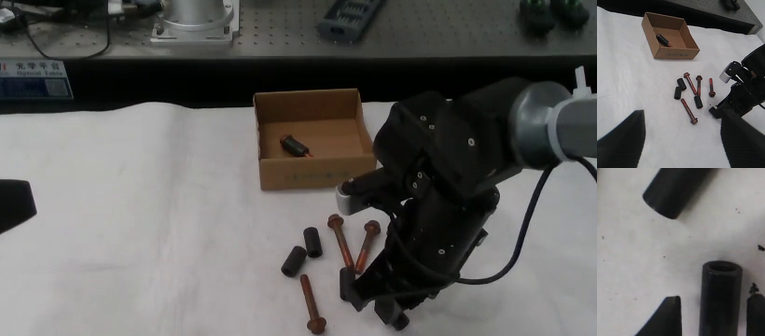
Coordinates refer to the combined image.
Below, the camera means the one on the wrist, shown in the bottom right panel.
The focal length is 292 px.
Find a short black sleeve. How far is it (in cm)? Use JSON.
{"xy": [720, 310], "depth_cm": 12.5}
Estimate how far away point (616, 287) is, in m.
0.147
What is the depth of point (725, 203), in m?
0.134
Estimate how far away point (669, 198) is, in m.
0.119
